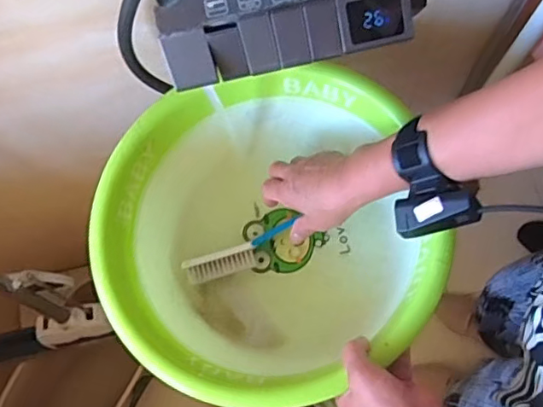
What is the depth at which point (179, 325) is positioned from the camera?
0.616 meters

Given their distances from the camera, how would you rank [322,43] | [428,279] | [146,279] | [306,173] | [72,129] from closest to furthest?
1. [322,43]
2. [428,279]
3. [306,173]
4. [146,279]
5. [72,129]

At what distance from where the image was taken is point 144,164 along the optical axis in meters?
0.595

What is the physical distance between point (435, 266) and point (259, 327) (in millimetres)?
223

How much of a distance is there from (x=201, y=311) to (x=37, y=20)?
0.342 meters

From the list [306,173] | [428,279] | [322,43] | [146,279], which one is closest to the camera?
[322,43]

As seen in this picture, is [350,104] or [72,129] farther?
[72,129]

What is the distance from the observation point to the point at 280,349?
2.012ft

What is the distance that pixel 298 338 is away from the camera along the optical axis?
2.025ft

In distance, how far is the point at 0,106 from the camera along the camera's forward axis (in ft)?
2.255

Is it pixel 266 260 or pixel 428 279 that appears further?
pixel 266 260

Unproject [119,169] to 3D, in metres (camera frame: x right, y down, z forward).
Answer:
(-0.153, -0.035, 0.579)

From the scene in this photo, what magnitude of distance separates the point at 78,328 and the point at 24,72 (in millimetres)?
585

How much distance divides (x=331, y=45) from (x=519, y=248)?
1062 millimetres

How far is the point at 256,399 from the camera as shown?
49.5 cm

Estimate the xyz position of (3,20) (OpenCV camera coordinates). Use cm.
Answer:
(-24.9, -17.3, 54.7)

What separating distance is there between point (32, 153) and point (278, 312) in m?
0.437

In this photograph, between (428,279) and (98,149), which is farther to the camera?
(98,149)

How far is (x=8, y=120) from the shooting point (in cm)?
72.5

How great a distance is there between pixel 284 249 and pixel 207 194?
116mm

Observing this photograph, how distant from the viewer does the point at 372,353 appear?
0.489 meters

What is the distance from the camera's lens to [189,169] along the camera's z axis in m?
0.671

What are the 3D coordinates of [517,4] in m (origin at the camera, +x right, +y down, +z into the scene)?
(0.302, -0.245, 0.643)
